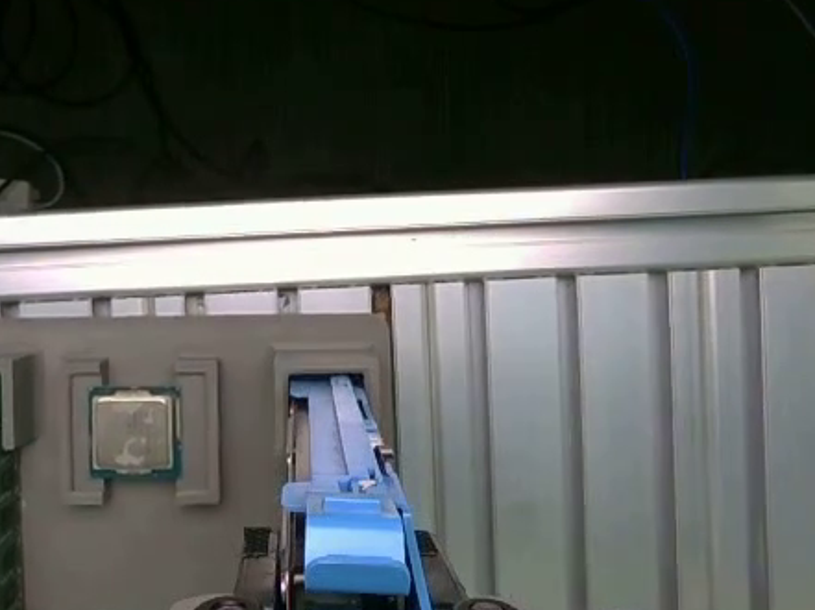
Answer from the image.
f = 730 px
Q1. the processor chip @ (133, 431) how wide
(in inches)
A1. Somewhere near 1.4in.

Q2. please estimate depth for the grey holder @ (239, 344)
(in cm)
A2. Roughly 30.8cm.

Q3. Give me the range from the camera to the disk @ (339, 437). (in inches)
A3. The depth is 7.4in.

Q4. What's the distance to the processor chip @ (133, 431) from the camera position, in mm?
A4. Depth: 295mm.

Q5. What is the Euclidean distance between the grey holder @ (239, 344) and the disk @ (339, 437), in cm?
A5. Looks like 12.5cm.

